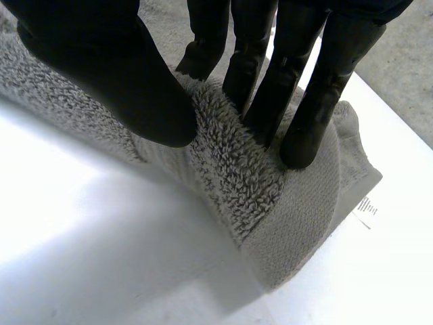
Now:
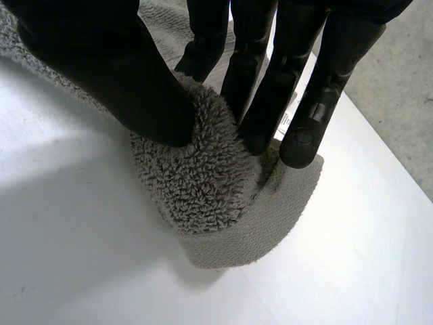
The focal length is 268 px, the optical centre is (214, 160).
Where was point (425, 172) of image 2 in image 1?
out of view
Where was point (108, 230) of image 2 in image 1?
out of view
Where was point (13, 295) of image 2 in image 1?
out of view
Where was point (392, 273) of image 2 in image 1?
out of view
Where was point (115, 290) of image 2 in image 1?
out of view
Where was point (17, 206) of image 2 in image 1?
out of view
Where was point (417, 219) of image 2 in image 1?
out of view
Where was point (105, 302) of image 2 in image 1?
out of view
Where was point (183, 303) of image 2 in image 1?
out of view
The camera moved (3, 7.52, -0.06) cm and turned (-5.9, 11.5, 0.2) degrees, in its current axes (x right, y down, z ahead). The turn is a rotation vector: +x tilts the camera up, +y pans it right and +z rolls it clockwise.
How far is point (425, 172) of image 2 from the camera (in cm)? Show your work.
In image 1: out of view, so can't triangulate
Estimated depth ≈ 54.8 cm
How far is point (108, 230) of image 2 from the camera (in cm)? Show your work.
In image 1: out of view, so can't triangulate
Estimated depth ≈ 13.1 cm
